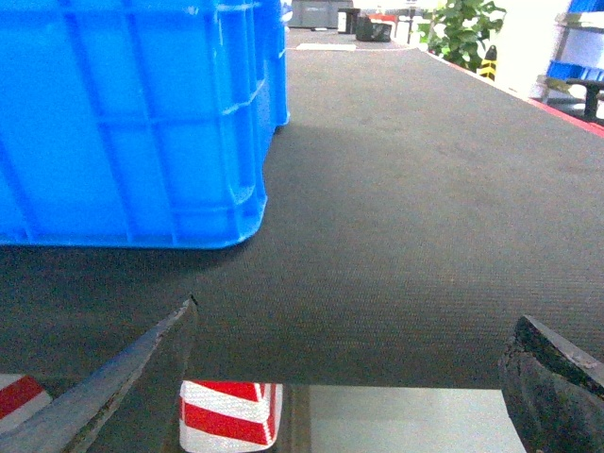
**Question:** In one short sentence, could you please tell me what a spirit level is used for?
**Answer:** A spirit level is used to check whether a surface is perfectly horizontal or vertical.

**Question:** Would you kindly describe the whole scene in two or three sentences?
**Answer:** A large blue container with ribbed sides stands on the left of a wide, dark, belt-like surface that stretches into the background. Two grey gripper fingers reach in from the bottom corners, with a red and white striped item visible between them. Some green leaves and other blurry items can be seen at the far end.

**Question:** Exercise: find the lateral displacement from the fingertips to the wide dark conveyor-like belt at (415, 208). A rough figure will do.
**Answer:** right by 7 cm

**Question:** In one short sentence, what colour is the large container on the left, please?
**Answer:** The large container is blue.

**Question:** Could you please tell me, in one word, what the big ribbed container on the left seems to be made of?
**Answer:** Plastic

